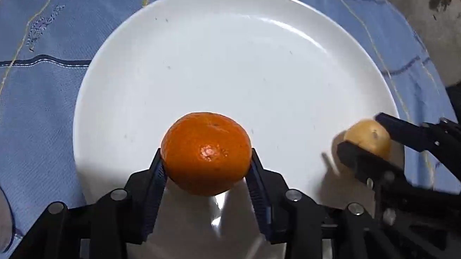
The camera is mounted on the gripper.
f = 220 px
If the image were rotated a full 360 degrees, which side would the blue checked cloth seen at 43,38 be on, right or left?
Left.

Suppose a robot must pull the blue checked cloth seen at 43,38, not push it, so it ends up further off-centre in the image. Which side of the blue checked cloth seen at 43,38 should the gripper hold, right or left?
Left.

